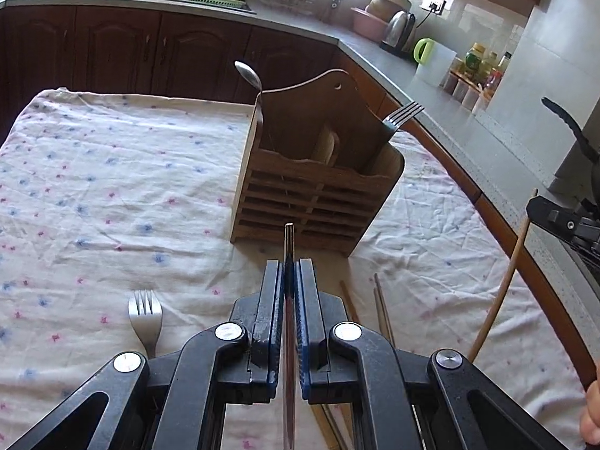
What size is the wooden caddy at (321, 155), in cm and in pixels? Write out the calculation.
Physical span ~ 18.8 cm
Endpoints: (311, 248), (332, 70)
Span in pixels = sqrt((332 - 311)**2 + (248 - 70)**2) = 179 px
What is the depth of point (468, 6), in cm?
120.7
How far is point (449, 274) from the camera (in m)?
0.397
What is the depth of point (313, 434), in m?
0.204
